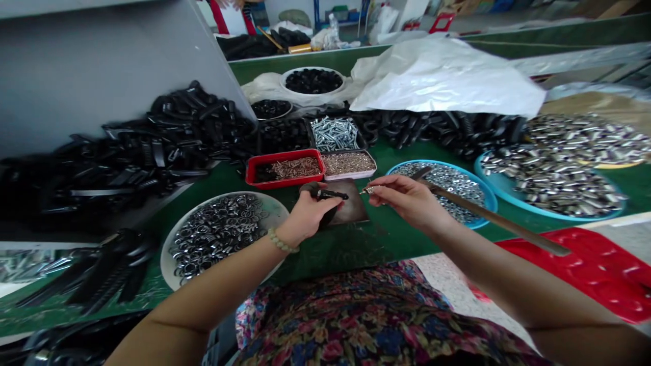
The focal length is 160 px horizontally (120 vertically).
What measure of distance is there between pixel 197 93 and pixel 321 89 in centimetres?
42.8

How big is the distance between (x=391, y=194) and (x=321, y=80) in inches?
29.03

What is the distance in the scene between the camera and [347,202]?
39.5cm

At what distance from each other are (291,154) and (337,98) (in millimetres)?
410

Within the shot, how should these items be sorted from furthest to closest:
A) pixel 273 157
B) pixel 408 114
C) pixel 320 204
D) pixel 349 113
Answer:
pixel 349 113
pixel 408 114
pixel 273 157
pixel 320 204

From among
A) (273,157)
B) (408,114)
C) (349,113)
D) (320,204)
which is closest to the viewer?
(320,204)

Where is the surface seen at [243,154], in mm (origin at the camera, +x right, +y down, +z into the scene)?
(-255, -118, 463)

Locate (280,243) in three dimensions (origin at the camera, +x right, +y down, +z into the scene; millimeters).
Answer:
(-66, 115, 224)

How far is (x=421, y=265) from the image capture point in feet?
3.291

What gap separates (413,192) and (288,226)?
0.197m

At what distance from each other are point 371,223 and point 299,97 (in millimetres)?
641

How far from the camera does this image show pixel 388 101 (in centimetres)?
42.8

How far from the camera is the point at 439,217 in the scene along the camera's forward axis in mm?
222

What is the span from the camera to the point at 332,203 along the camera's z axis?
0.880 ft

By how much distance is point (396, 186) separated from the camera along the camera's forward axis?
258 mm

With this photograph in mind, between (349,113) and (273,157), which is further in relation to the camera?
(349,113)

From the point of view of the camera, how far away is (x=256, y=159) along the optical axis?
41.5cm

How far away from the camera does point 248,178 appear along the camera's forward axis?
1.236 ft

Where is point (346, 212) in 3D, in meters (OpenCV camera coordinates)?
(0.049, 0.095, 0.390)

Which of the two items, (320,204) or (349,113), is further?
(349,113)

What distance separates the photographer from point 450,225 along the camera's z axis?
0.224m

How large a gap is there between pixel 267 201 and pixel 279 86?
0.614 m

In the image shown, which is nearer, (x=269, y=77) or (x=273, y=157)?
(x=273, y=157)
